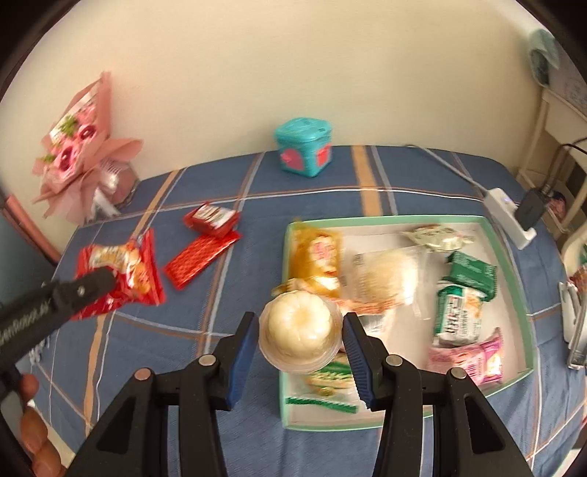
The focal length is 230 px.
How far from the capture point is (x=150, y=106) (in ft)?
1.12

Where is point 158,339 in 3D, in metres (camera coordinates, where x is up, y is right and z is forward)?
(-0.108, -0.185, 0.246)

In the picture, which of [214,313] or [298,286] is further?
[214,313]

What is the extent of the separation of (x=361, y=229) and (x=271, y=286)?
13.6cm

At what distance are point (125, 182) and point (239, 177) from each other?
13.24 inches

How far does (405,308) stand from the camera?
228mm

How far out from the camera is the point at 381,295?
20.0 cm

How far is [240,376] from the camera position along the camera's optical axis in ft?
0.27

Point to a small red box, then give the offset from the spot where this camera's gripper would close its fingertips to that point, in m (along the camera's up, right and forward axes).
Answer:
(211, 218), offset (0.095, -0.127, 0.179)

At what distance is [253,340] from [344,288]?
0.15 m

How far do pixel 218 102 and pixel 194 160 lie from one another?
0.541 feet

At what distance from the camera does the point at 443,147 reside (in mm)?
393

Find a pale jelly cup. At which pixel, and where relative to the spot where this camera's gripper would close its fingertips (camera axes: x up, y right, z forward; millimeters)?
(299, 324), offset (10, 0, -41)

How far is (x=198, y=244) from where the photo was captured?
12.38 inches

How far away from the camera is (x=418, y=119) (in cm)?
35.4

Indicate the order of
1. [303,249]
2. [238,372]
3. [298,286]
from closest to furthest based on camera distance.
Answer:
1. [238,372]
2. [298,286]
3. [303,249]

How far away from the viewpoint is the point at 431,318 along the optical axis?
0.708ft

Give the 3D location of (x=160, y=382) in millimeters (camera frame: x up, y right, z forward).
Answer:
(-47, -52, 65)

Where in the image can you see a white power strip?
(510, 217)

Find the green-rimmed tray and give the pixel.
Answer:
(502, 269)

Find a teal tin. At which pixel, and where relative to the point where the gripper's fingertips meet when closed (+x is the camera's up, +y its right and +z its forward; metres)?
[304,146], offset (0.212, 0.010, 0.195)

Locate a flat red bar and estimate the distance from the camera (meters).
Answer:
[201, 254], 0.302 meters

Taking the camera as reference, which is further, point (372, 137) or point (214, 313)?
point (372, 137)
